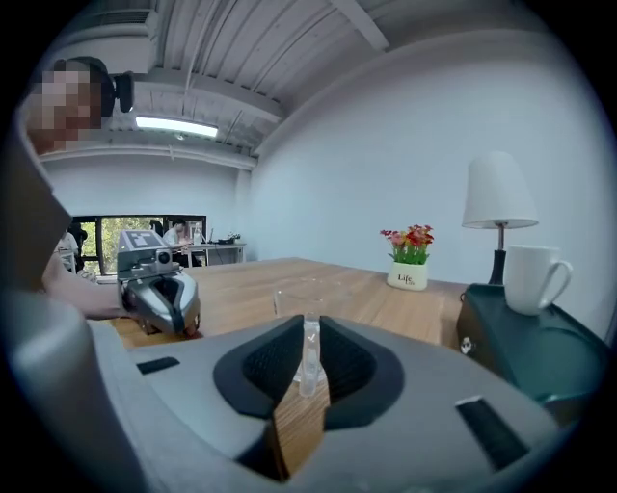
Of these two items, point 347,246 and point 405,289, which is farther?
point 347,246

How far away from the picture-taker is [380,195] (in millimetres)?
969

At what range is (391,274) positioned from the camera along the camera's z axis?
0.413 meters

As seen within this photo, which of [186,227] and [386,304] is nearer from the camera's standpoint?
[386,304]

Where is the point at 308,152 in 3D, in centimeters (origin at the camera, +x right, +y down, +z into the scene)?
(-0.6, -104.4, 144.7)

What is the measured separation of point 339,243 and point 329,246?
0.122m

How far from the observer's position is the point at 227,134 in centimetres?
210.2

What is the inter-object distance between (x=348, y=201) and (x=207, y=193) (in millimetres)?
2744

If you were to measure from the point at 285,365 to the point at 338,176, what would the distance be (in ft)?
4.472

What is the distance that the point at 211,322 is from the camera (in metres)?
0.209

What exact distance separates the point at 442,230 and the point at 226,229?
3278 millimetres

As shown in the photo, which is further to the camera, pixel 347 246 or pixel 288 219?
pixel 288 219

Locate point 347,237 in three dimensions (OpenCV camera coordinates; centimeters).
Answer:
(32.3, -7.7, 120.6)

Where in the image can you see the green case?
(525, 338)

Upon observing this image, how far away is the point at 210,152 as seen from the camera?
2.015 m

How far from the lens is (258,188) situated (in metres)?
2.361

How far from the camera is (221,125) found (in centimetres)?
184.9

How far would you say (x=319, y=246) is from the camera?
1439mm
